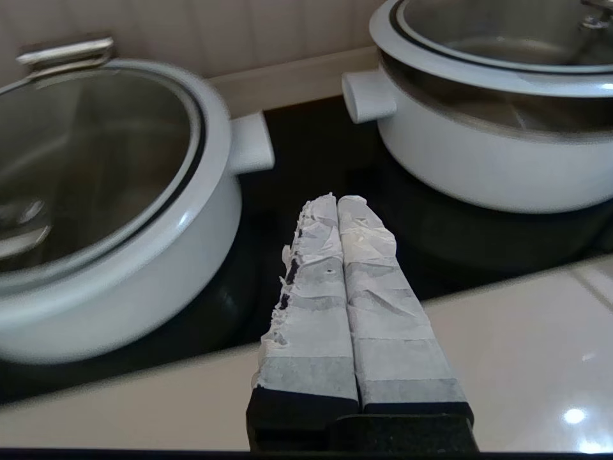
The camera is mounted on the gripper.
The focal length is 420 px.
- For someone facing the lens head-on, which arm, right or left, would have to reach across their body to touch the lid? Format: JSON
- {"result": "left"}
- Consider two statements: the lid is to the right of the handle, and the lid is to the left of the handle. Which statement fails, the second claim or the first claim? Format: JSON
- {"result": "the first claim"}
